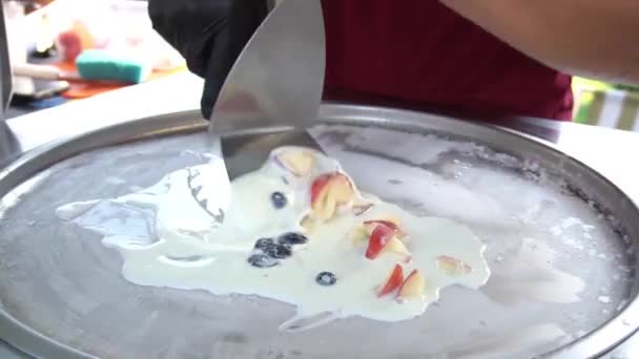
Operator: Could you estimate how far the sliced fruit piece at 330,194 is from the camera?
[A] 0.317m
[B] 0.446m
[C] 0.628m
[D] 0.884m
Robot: D
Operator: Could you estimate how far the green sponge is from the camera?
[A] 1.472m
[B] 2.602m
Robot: A
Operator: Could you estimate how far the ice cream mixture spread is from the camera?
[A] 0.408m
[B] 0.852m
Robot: B
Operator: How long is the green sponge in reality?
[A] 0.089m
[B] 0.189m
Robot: A
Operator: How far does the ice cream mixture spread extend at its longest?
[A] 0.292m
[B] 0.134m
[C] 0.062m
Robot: A
